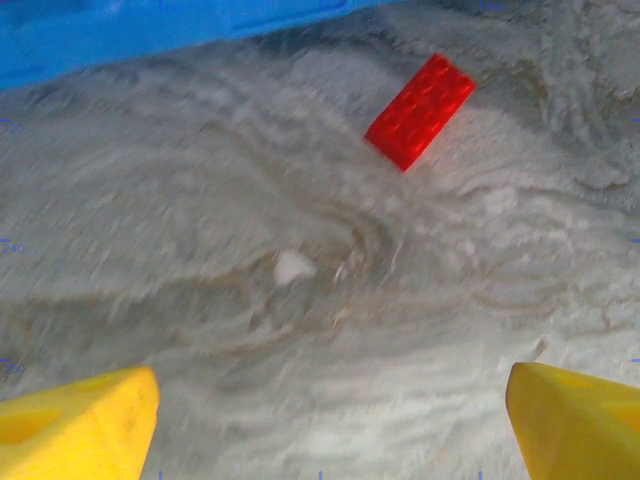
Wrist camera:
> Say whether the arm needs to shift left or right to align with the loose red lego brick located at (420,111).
Right.
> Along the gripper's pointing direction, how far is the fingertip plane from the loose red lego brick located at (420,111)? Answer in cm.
Approximately 16.0 centimetres.
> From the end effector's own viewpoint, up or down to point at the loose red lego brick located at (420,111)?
Up.
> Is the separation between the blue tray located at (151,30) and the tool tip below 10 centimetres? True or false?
False.
